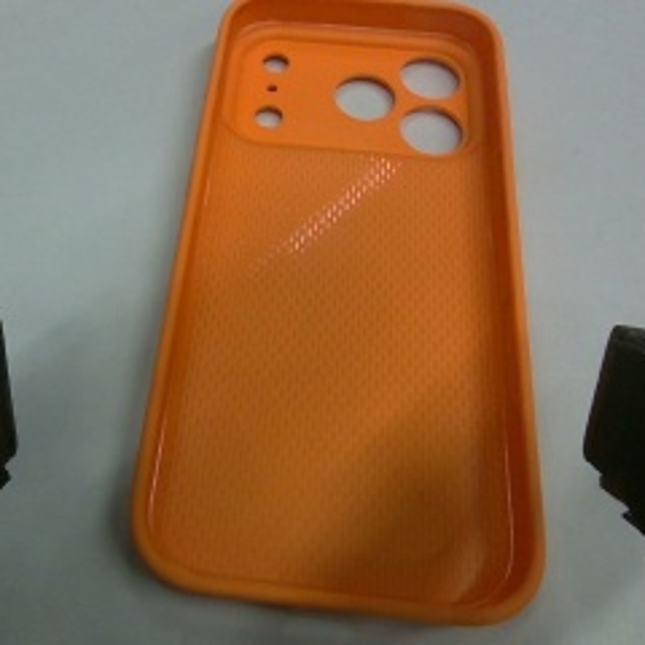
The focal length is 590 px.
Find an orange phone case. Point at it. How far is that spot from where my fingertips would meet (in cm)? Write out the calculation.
Where the fingertips would meet: pixel (294, 362), depth ≈ 11.4 cm
Orange phone case: pixel (348, 364), depth ≈ 12.7 cm
Ahead = object depth - fingertip depth = 12.7 - 11.4 = 1.3 cm
Right of the fingertips ≈ 1.3 cm
Down from the fingertips ≈ 0.1 cm
Total distance = sqrt(ahead^2 + right^2 + down^2) = sqrt(1.3^2 + 1.3^2 + 0.1^2) = 1.8 cm
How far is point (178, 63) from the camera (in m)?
0.168
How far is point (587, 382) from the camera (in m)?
0.126
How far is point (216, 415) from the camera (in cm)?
12.2
